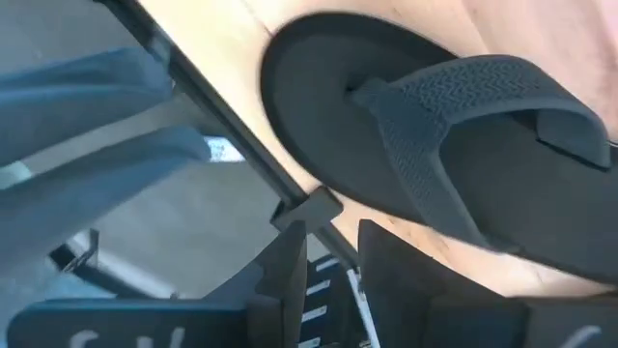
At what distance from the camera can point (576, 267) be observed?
0.204 meters

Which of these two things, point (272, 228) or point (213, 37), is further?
point (272, 228)

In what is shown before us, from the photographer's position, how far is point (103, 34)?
0.701 ft

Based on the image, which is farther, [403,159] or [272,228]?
[272,228]

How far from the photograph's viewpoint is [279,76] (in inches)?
7.33

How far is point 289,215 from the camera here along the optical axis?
0.247 meters

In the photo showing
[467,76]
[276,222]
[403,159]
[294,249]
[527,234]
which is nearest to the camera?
[294,249]

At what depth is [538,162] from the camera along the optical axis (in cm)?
17.4

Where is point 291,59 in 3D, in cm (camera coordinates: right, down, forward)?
(-0.9, -6.7, 18.0)

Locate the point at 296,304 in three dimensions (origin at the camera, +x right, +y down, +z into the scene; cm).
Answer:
(-0.2, 3.1, 7.6)

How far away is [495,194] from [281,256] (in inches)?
6.51

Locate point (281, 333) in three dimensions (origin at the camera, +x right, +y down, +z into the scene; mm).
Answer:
(-5, 29, 57)

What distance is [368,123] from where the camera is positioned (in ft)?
0.607

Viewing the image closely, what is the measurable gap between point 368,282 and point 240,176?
17.9 cm

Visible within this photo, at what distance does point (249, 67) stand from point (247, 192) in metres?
0.104

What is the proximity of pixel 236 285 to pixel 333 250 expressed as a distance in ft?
0.693

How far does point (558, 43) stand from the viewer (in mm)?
163

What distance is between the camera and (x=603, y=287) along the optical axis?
0.226 m

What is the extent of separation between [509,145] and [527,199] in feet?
0.131

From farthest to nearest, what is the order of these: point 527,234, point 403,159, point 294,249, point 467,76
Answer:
point 527,234
point 403,159
point 467,76
point 294,249

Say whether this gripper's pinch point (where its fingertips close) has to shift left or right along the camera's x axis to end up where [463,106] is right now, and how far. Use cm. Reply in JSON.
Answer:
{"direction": "right", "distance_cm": 5.4}

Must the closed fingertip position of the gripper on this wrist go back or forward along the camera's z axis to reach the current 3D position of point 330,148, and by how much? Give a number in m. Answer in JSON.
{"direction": "forward", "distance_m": 0.091}

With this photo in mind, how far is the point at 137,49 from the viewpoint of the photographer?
0.212 meters

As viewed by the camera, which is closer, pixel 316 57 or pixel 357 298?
pixel 316 57

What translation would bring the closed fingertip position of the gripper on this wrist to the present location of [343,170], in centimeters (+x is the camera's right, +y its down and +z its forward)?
(1.3, -2.2, 9.6)

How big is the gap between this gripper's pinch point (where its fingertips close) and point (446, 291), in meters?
0.052

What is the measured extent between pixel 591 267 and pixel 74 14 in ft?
1.257
